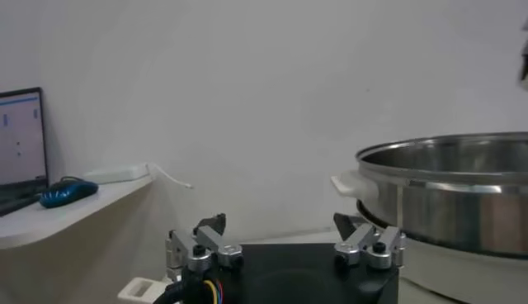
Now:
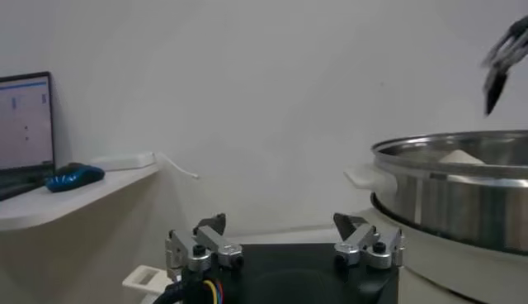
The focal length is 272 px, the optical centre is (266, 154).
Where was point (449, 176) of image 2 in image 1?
[427, 183]
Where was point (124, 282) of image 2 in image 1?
[120, 295]
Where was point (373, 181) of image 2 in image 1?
[355, 189]
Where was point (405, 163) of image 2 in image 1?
[386, 171]
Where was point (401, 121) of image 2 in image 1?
[389, 125]
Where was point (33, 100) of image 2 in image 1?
[24, 116]
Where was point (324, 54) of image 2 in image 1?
[311, 62]
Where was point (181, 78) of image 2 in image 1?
[171, 89]
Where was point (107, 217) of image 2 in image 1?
[103, 229]
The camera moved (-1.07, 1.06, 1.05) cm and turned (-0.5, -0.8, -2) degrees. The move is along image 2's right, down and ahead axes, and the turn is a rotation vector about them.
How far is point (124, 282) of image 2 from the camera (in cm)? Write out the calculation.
Match in image 1: (120, 295)
Lens distortion: small
Without the rotation = (120, 295) rotated by (0.5, 0.8, 2) degrees = (121, 286)
Parallax in y = 286 - 282 = 4 px, too small to triangulate
Estimated depth ≈ 36.6 cm
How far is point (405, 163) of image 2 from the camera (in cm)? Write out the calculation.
Match in image 1: (386, 171)
Lens distortion: small
Without the rotation = (386, 171) rotated by (0.5, 0.8, 2) degrees = (390, 173)
Parallax in x = 390 - 405 = -15 px
Pixels from centre = 390 - 266 = 124 px
Depth = (focal length × move right - pixels from centre × move ahead) / parallax = (272 × (-1.07) - 124 × 1.05) / (-15) = (-291.04 - 130.2) / (-15) = -421.24 / (-15) = 28.1 cm
